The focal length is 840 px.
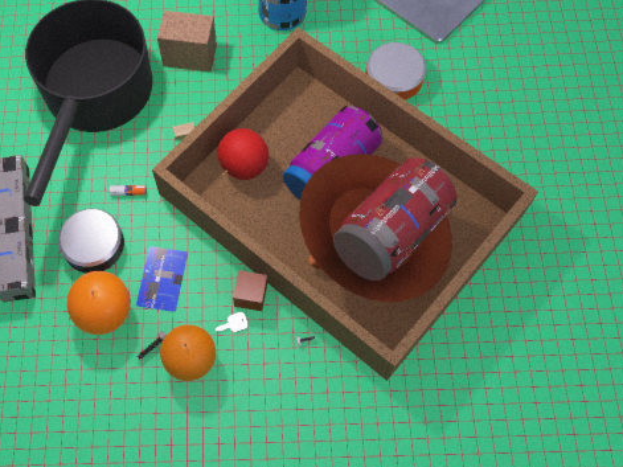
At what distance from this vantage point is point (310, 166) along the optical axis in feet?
3.625

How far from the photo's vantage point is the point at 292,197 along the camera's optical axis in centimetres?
116.7

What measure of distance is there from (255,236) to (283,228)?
40mm

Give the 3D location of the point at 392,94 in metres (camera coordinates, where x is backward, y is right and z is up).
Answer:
(-1.153, 0.109, 0.189)

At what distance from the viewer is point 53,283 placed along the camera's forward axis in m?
1.107

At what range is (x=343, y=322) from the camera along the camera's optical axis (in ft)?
3.366

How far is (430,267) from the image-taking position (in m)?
1.093

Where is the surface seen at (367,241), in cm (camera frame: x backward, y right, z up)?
(-99.1, 6.4, -0.9)

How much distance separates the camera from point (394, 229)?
100.4 cm

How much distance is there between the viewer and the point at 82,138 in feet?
3.921

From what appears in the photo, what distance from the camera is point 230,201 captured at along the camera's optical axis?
1161 mm

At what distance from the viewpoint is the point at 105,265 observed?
1100 millimetres

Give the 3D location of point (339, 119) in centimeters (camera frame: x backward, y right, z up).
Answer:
(-114.0, 3.7, 15.4)
